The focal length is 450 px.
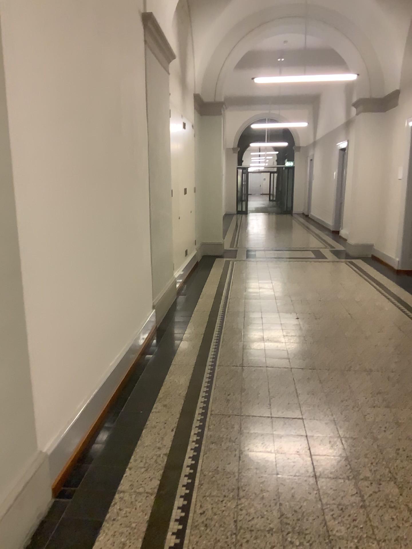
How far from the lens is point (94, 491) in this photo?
224cm

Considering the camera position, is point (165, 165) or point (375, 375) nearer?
point (375, 375)

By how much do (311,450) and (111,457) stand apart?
1120mm

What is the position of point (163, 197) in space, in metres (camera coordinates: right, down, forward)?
(-0.45, -0.76, 4.86)

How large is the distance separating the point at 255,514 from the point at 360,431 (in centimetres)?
100

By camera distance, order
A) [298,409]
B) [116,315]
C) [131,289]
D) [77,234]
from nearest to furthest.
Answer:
[77,234] < [298,409] < [116,315] < [131,289]

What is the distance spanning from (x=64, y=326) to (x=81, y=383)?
487 millimetres

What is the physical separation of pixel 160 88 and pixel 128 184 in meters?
1.57

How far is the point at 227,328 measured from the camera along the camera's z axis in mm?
4691

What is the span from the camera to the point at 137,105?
3.82 metres

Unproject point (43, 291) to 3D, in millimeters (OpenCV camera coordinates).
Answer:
(-762, 109, 2135)

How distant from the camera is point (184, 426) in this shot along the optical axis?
2850 millimetres

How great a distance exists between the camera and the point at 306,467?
2422 mm

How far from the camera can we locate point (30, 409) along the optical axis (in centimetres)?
202

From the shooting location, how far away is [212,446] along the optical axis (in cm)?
263

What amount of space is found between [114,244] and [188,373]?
1186mm

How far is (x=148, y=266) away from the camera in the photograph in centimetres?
446

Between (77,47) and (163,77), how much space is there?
2.46 m

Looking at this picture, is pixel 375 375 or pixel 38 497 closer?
pixel 38 497

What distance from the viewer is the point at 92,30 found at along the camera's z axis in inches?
110

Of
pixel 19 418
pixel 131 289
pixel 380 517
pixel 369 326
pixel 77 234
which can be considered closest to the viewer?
pixel 19 418

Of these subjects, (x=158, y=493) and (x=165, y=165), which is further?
(x=165, y=165)

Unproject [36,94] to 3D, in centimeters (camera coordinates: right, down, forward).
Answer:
(-76, -79, 206)
